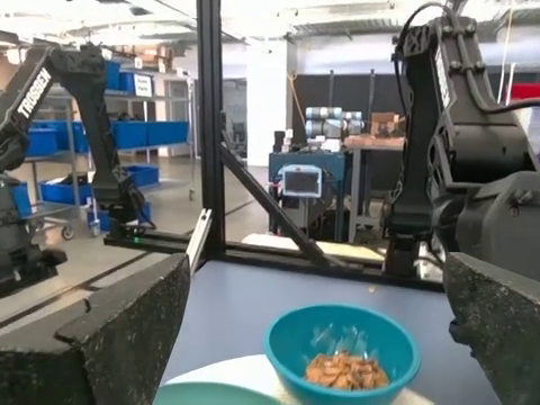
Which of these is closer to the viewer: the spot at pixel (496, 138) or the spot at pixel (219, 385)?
spot at pixel (496, 138)
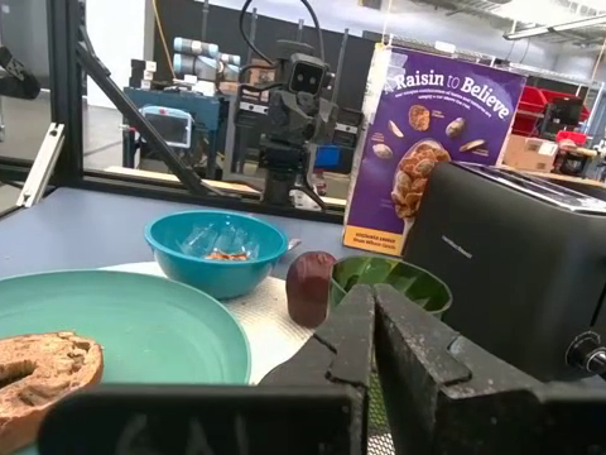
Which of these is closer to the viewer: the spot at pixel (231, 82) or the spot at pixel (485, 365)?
spot at pixel (485, 365)
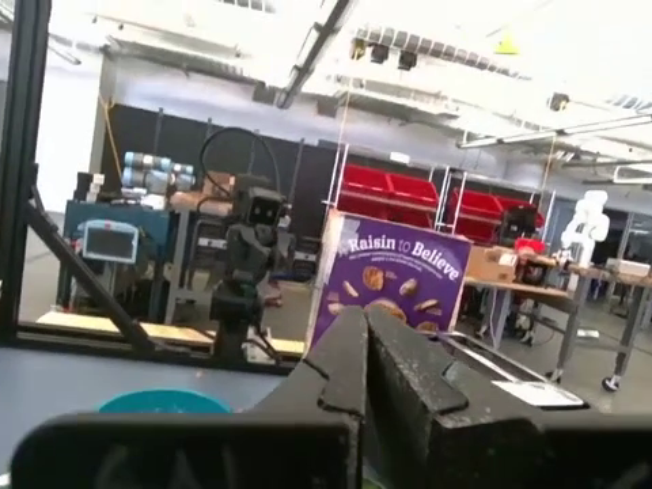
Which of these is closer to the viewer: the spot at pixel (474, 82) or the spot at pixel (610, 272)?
spot at pixel (610, 272)
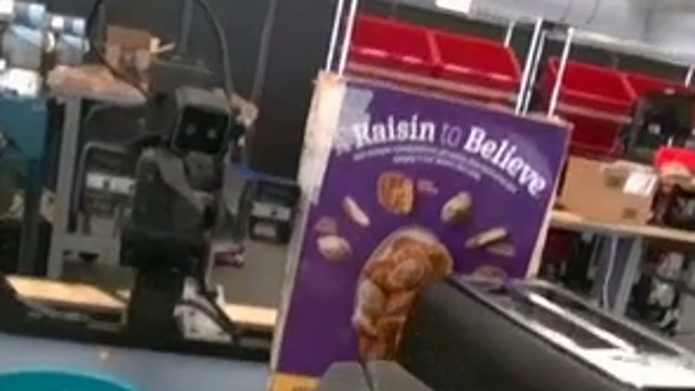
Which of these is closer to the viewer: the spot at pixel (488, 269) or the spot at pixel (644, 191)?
spot at pixel (488, 269)
